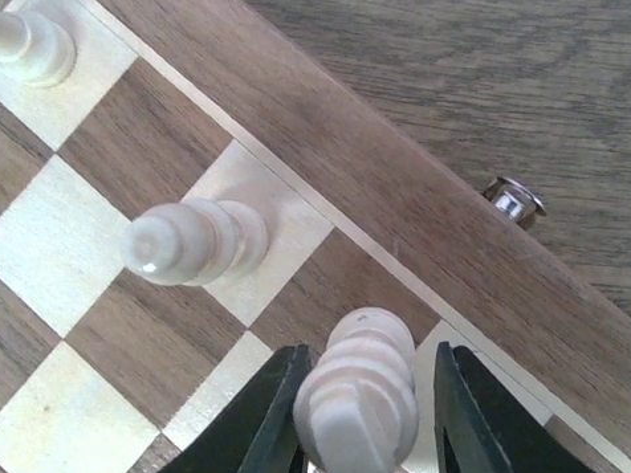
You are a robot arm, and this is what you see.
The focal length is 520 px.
To point the jaws dead-on at the small metal clasp, how much should they move horizontally and vertically in the gripper's frame in mm? Roughly is fine. Positive means right and down. -> +32, -18
Tell me the gap between the fingertips and the board at pixel column 88, row 372. Measure in mm. Roughly is fine. -> 67
How far does the TCP still need to travel forward to reach the level of the small metal clasp in mm? Roughly is fine. -> 41
